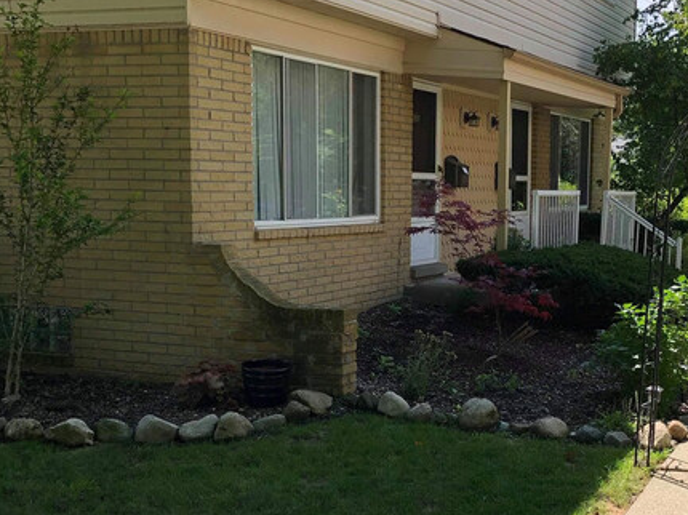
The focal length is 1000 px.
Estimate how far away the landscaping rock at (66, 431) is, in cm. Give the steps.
Edge pixels: (44, 435), (93, 430)
True size ≈ 33.0 cm
Apparent size = √((93 − 44)² + (435 − 430)²) = 49 px
Distance = focal length × true size ÷ apparent size = 1000 × 33.0 ÷ 49 = 673.5 cm
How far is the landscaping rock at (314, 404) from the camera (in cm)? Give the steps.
Edge pixels: (290, 398), (332, 407)
True size ≈ 31.4 cm
Apparent size = √((332 − 290)² + (407 − 398)²) = 43 px
Distance = focal length × true size ÷ apparent size = 1000 × 31.4 ÷ 43 = 730.2 cm
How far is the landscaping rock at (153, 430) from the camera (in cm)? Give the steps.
Edge pixels: (134, 430), (178, 430)
True size ≈ 29.3 cm
Apparent size = 178 − 134 = 44 px
Distance = focal length × true size ÷ apparent size = 1000 × 29.3 ÷ 44 = 665.9 cm
